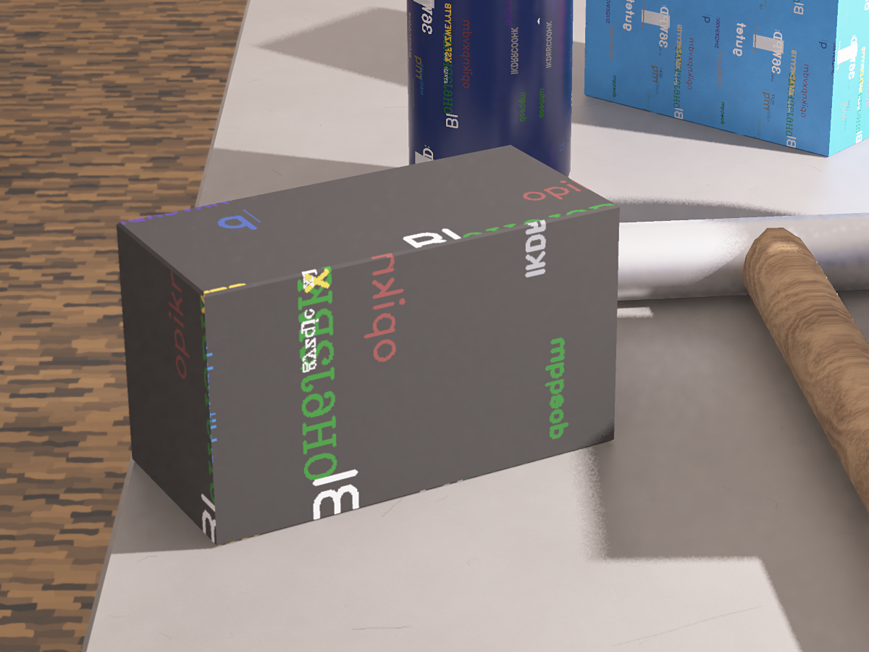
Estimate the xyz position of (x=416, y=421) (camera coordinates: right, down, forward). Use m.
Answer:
(-0.005, 0.027, 0.675)

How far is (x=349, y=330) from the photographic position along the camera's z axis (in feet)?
2.14

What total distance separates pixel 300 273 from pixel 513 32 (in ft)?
0.75

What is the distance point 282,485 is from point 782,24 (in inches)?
14.46

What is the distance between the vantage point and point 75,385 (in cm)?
229.7

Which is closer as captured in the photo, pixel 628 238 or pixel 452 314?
pixel 452 314

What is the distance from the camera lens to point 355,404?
0.66 meters

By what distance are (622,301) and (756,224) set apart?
52mm

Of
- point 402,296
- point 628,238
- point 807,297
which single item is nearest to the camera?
point 402,296

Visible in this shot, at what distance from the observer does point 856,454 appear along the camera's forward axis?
0.67m

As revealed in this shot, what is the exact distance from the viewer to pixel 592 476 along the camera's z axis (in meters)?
0.69

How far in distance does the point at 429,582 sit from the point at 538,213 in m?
0.11

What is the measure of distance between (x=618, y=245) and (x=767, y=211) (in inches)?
8.37

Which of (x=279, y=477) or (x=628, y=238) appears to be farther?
(x=628, y=238)

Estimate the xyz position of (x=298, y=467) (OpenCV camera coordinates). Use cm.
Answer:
(-3.8, 3.9, 66.1)

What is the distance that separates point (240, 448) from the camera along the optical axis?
0.65 meters

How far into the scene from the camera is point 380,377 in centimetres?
66.3

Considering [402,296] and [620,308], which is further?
[620,308]

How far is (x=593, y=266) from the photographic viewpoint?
0.69 metres

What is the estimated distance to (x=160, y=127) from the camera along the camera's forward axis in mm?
2993

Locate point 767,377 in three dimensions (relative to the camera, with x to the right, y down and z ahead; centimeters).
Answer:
(10.6, 1.6, 75.5)

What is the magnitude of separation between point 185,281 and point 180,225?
0.04 metres

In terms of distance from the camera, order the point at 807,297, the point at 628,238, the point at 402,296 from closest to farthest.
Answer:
the point at 402,296 → the point at 807,297 → the point at 628,238
